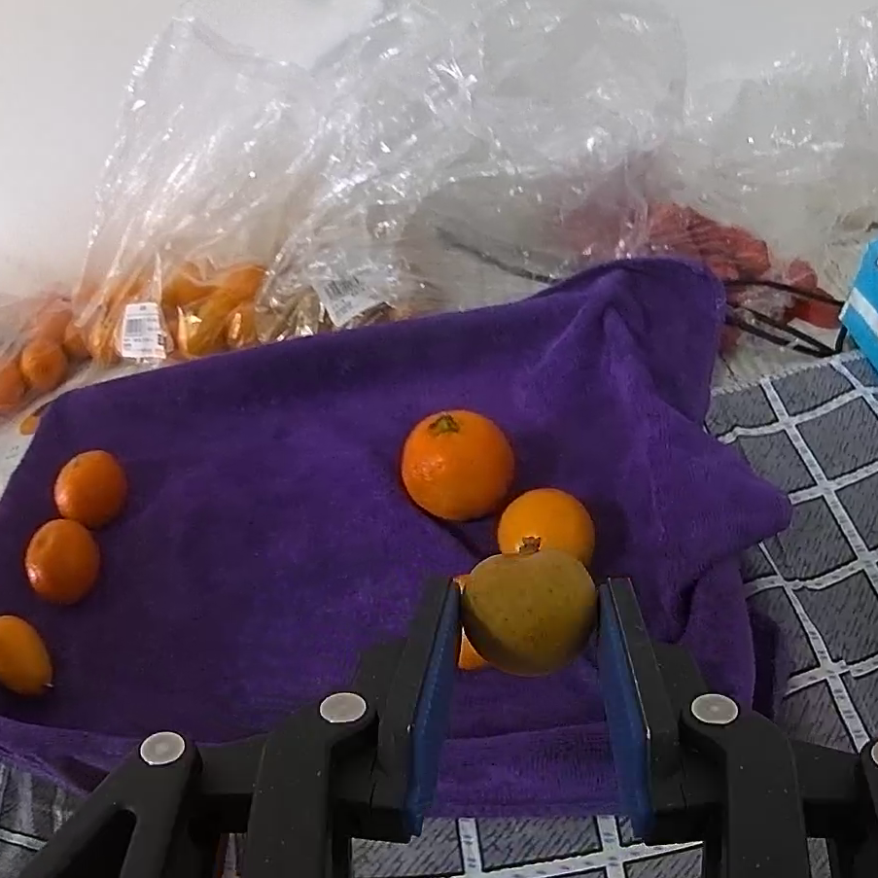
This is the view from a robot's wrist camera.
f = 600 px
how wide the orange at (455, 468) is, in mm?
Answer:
44mm
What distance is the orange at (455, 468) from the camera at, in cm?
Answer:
22.0cm
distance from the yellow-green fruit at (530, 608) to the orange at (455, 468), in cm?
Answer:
11.7cm
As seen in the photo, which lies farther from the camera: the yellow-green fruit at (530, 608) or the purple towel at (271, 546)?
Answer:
the purple towel
